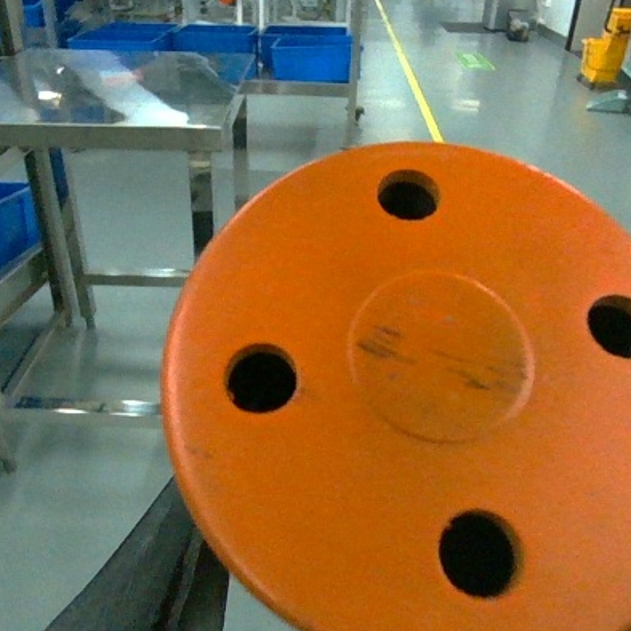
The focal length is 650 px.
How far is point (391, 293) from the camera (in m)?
0.084
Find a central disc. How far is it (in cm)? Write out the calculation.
Location: (441, 351)
Edge pixels: (353, 364), (528, 347)
Span in the image = sqrt((528 - 353)**2 + (364 - 347)**2) = 176 px
Physical span ~ 2.2 cm
Depth = focal length * physical span / span in the image = 650 * 2.2 / 176 = 8.1 cm
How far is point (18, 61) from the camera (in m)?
1.411
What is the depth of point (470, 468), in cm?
7.5
